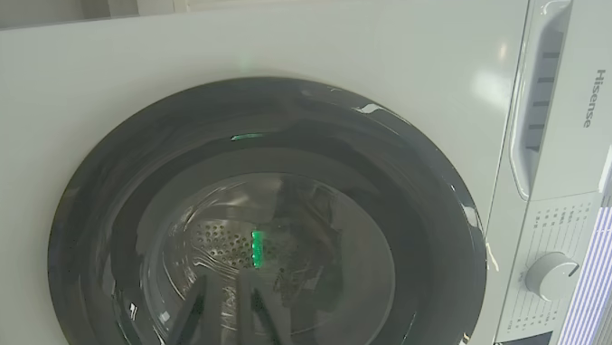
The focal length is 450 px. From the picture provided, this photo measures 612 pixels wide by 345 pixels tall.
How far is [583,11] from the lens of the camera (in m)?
0.391

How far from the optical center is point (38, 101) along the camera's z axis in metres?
0.375

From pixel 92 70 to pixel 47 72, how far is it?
1.62 inches

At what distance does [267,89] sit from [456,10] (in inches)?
6.18

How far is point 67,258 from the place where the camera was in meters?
0.412

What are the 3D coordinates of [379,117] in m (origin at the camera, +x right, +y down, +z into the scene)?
(0.059, -0.044, 0.382)

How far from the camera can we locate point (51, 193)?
411 mm

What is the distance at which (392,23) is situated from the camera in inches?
14.74

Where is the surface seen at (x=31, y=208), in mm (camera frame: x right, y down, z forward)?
(-276, 36, 416)

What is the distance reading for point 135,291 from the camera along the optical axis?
0.466 meters

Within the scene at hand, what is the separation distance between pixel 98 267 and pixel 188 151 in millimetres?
160

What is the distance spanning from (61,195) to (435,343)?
16.36 inches

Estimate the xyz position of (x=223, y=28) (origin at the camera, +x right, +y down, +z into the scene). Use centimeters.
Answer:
(-6.7, -11.7, 36.7)

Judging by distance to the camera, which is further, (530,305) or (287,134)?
(530,305)

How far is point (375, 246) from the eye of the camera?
0.480 meters

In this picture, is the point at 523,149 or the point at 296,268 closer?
the point at 523,149

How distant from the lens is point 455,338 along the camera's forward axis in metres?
0.483

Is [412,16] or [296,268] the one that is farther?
[296,268]

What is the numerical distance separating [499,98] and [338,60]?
14.1cm

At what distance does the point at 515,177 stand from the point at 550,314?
19.4cm

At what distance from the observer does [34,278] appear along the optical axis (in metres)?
0.453
